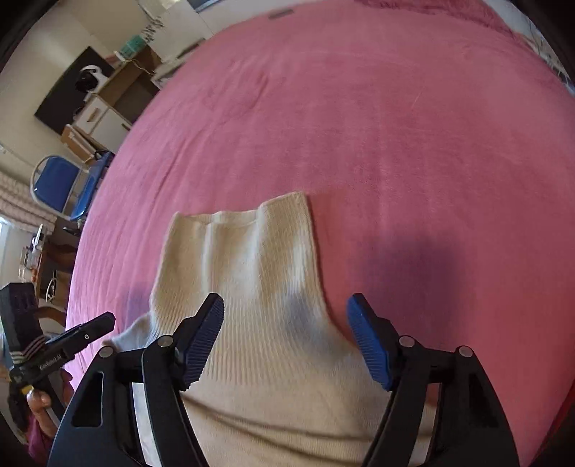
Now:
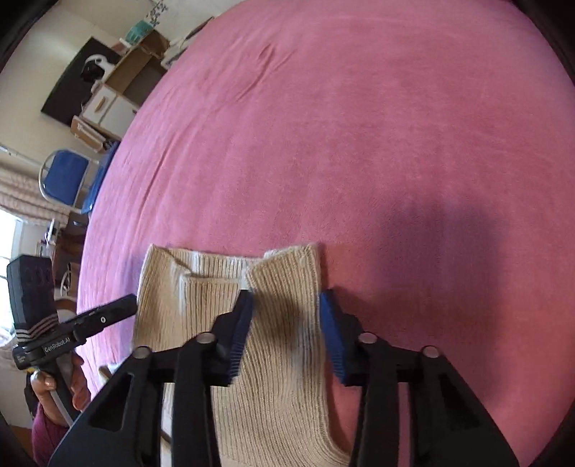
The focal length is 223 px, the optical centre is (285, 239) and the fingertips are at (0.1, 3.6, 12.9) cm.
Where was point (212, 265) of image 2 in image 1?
[231, 218]
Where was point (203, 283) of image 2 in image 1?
[227, 227]
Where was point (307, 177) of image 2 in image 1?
[295, 161]
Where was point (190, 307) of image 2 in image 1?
[214, 247]
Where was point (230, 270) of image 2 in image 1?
[245, 217]
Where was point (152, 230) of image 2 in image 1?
[171, 208]
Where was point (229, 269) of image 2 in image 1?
[245, 218]
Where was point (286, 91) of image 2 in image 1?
[279, 109]
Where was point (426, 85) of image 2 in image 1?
[373, 102]
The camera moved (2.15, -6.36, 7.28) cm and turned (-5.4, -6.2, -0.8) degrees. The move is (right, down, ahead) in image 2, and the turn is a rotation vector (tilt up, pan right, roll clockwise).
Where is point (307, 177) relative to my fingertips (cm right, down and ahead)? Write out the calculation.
Same point in image 1: (295, 161)
Lens distortion: too large to triangulate
Depth by eye ≈ 14.2 cm
Right of the camera ≈ 1.5 cm
Down from the camera ≈ -4.1 cm
From the fingertips = (right, down, depth) − fingertips = (1.5, -4.1, 14.2) − (0.1, 3.6, 12.9) = (1.4, -7.7, 1.3) cm
If I closed now, would that point be between the fingertips? no
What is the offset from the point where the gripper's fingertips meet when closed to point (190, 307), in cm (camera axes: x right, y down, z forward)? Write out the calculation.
Same point in image 1: (214, 247)
Lens distortion: too large to triangulate
Depth by eye ≈ 14.0 cm
Right of the camera ≈ -6.6 cm
Down from the camera ≈ 4.7 cm
From the fingertips = (right, down, depth) − fingertips = (-6.6, 4.7, 14.0) − (0.1, 3.6, 12.9) = (-6.7, 1.1, 1.1) cm
If I closed now, would that point be between the fingertips? no
